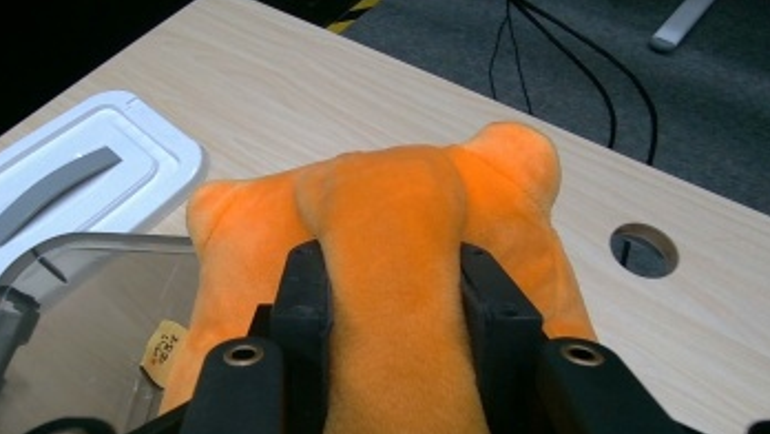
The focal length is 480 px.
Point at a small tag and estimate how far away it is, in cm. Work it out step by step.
Location: (167, 337)
Edge pixels: (150, 380), (172, 322)
Apparent span = sqrt((172 - 150)^2 + (380 - 322)^2) = 62 px
Physical span: about 4.3 cm
Distance from the camera = focal length * physical span / apparent span = 480 * 4.3 / 62 = 33.3 cm
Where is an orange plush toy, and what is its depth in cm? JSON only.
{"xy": [388, 204], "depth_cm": 11.9}
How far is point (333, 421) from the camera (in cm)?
8.2
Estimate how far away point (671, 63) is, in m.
1.387
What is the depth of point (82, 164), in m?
0.430
